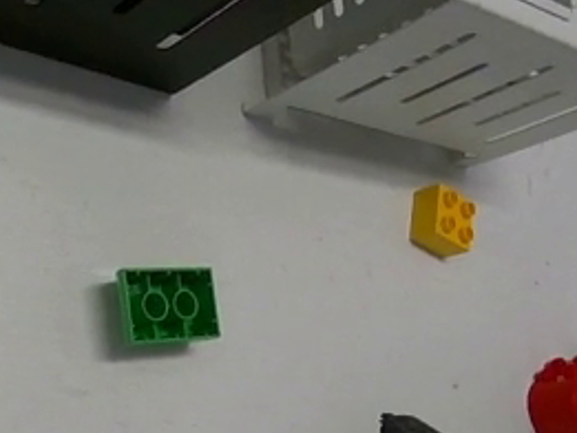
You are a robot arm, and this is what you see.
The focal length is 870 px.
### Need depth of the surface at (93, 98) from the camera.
39.1 centimeters

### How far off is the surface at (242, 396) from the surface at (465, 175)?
24.1 centimeters

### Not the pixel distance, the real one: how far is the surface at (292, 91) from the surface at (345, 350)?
13.7 centimeters

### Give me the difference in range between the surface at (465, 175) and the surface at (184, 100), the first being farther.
14.9 centimeters

